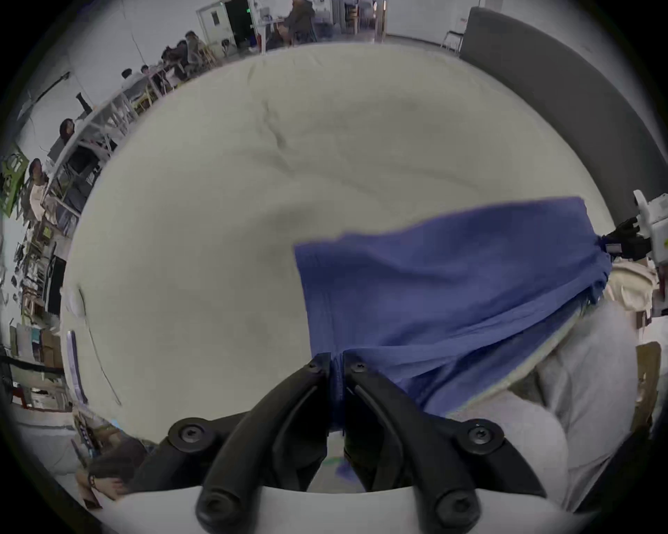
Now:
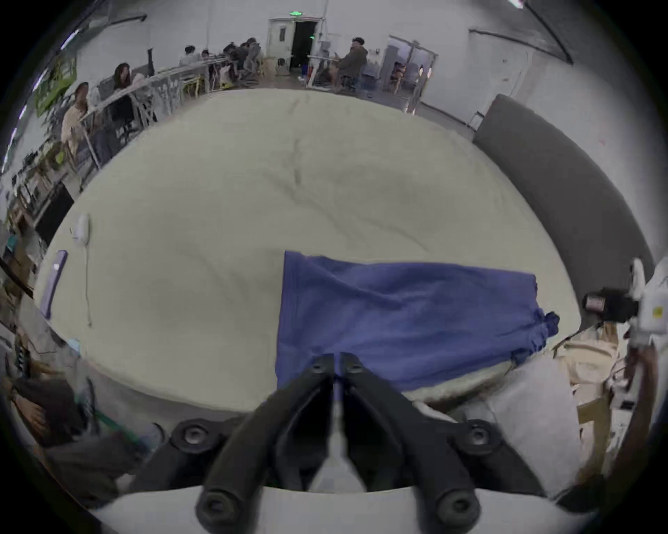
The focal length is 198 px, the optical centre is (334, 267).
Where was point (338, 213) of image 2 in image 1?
[348, 169]
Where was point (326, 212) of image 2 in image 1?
[333, 173]
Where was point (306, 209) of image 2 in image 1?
[306, 177]
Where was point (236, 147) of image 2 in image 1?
[198, 137]
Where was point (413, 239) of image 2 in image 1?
[451, 179]
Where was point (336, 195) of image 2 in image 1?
[338, 146]
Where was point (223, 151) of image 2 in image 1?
[186, 147]
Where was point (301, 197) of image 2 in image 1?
[294, 164]
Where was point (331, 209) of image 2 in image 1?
[338, 167]
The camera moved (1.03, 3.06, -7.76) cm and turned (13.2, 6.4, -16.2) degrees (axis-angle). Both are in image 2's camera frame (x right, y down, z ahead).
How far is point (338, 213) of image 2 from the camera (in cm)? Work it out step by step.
In image 1: (348, 169)
Lens distortion: too large to triangulate
Depth by eye ≈ 32.1 cm
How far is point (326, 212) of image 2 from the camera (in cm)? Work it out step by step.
In image 1: (333, 173)
Lens distortion: too large to triangulate
Depth by eye ≈ 31.6 cm
